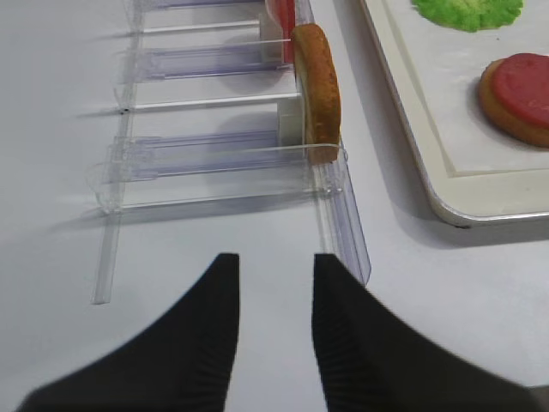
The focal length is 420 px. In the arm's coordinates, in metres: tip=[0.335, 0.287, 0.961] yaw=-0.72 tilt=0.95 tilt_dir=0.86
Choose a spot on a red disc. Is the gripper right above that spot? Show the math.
Red disc: pixel (521, 77)
Where the gripper would land: (277, 375)
Offset right in the image ≈ 0.205 m
Offset up in the image ≈ 0.223 m
Image right, in the arm's axes = (cos(yaw), sin(yaw)) = (cos(-0.72), sin(-0.72)) = (0.752, -0.659)
Image up, in the arm's axes = (-sin(yaw), cos(yaw)) = (0.659, 0.752)
Move = offset right × image right + offset up × image up = 0.205 × (0.752, -0.659) + 0.223 × (0.659, 0.752) = (0.301, 0.033) m
Target = tip + move = (0.335, 0.287) + (0.301, 0.033) = (0.636, 0.320) m
Distance to move = √(0.301² + 0.033²) = 0.303 m
Lined up (within 0.02 m)? 0.303 ≥ 0.02, so no
